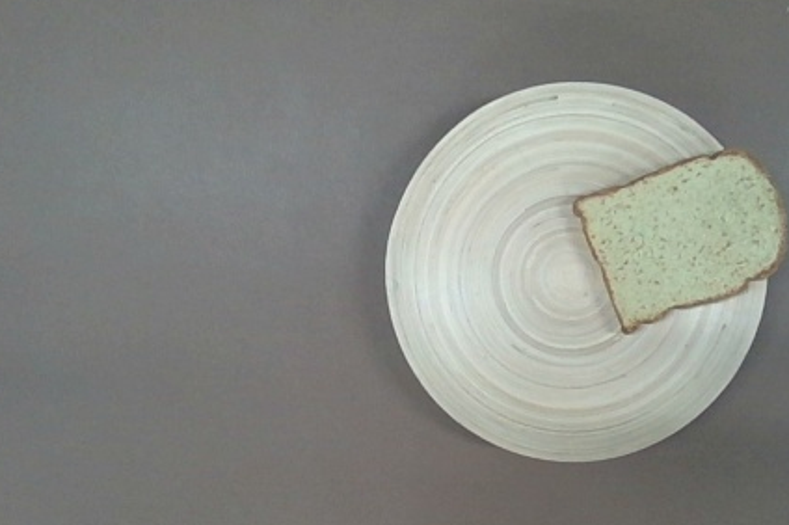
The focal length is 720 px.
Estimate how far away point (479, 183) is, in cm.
58.3
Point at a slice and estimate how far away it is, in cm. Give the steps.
Pixel: (680, 237)
Endpoints: (602, 266), (780, 202)
Size in the image = √((780 − 602)² + (266 − 202)²) = 189 px
Real size ≈ 13.9 cm
Distance = focal length × real size / size in the image = 720 × 13.9 / 189 = 53.0 cm
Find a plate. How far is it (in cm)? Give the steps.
Pixel: (507, 328)
Endpoints: (510, 96), (629, 453)
Size in the image = √((629 − 510)² + (453 − 96)²) = 376 px
Real size ≈ 30.1 cm
Distance = focal length × real size / size in the image = 720 × 30.1 / 376 = 57.6 cm
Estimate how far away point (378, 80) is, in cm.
60.0
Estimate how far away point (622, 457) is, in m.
0.64
